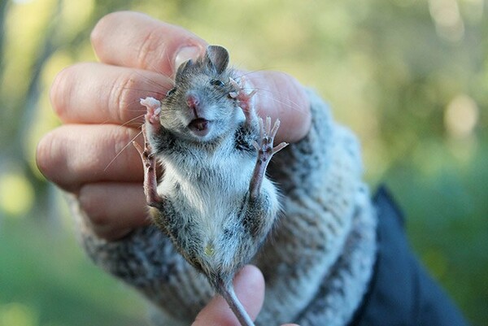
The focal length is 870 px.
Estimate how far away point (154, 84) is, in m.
0.239
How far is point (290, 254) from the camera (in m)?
0.295
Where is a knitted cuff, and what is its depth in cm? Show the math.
Location: (309, 215)
Edge pixels: (281, 322), (327, 106)
Span in pixels = √((327 - 281)² + (322 - 106)²) = 221 px
Actual span ≈ 7.5 cm
Distance = focal length × actual span / span in pixels = 870 × 7.5 / 221 = 29.5 cm
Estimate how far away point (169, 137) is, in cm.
21.8
